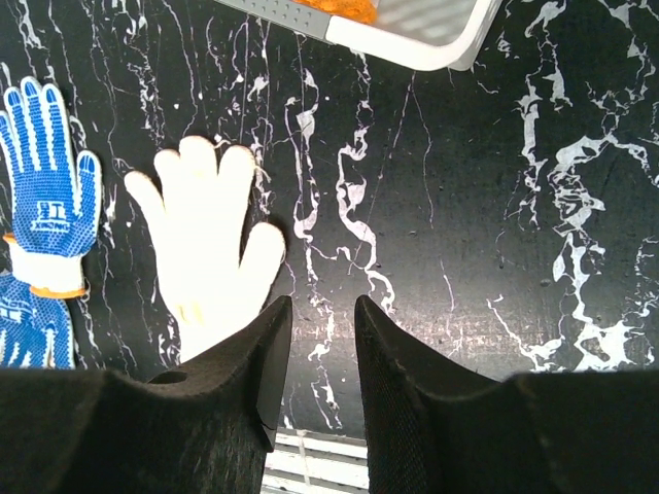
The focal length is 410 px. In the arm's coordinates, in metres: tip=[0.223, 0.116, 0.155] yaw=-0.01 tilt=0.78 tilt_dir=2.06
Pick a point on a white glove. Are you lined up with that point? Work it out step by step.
White glove: pixel (201, 237)
Spot straight below the gripper: (415, 243)
Gap right in the image ≈ -0.185 m
Gap up in the image ≈ -0.008 m
Image right, in the arm's axes = (cos(yaw), sin(yaw)) = (cos(-0.01), sin(-0.01)) = (1.000, -0.010)
Image up, in the arm's axes = (-sin(yaw), cos(yaw)) = (0.010, 1.000)
Move = gap right × image right + gap up × image up = -0.185 × (1.000, -0.010) + (-0.008) × (0.010, 1.000) = (-0.185, -0.006) m
Target = tip + move = (0.223, 0.116) + (-0.185, -0.006) = (0.038, 0.110) m
Distance to move = √((-0.185)² + (-0.006)²) = 0.185 m
Lined up (within 0.02 m)? 0.185 ≥ 0.02, so no
